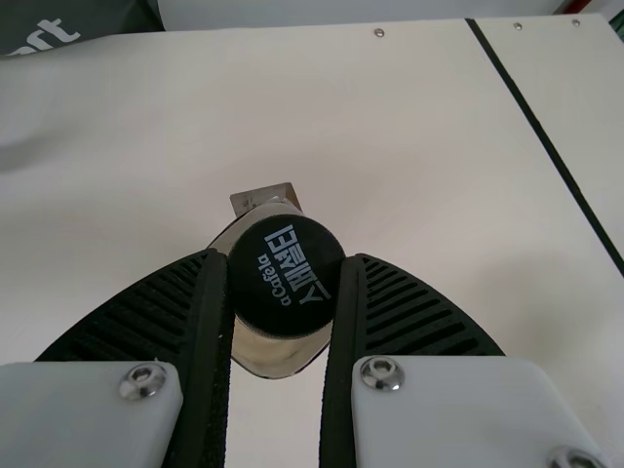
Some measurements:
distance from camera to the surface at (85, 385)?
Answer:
65 mm
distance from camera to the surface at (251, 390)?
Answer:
296 mm
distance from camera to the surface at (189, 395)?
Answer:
71 mm
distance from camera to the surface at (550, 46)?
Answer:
587 mm
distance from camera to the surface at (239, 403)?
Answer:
290 mm
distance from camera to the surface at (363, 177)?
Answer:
399 mm
